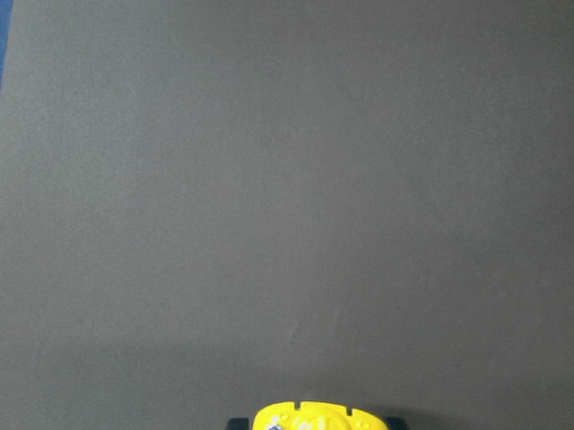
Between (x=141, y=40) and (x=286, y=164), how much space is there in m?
0.091

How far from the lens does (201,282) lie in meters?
0.189

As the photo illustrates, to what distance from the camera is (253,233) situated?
0.189m

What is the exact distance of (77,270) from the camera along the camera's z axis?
0.630 ft

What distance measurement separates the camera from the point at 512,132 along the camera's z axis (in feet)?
0.608

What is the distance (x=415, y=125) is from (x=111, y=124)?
140mm

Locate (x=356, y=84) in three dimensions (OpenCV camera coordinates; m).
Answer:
(0.031, -0.061, 0.190)

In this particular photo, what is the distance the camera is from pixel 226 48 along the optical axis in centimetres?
19.4

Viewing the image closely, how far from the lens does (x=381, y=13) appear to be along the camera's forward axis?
0.191 meters

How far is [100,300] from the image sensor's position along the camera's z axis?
0.191 m

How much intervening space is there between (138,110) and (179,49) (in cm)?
3.4

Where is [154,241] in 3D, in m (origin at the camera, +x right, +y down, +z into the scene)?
(-0.061, 0.011, 0.191)

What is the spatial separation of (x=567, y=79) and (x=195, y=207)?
0.177 m

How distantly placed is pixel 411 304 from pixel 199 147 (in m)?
0.119

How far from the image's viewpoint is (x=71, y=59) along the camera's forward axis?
197mm

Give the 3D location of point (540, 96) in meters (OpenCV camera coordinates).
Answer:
(0.113, -0.054, 0.186)

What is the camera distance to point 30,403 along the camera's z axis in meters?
0.190

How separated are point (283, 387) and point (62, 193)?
135 mm
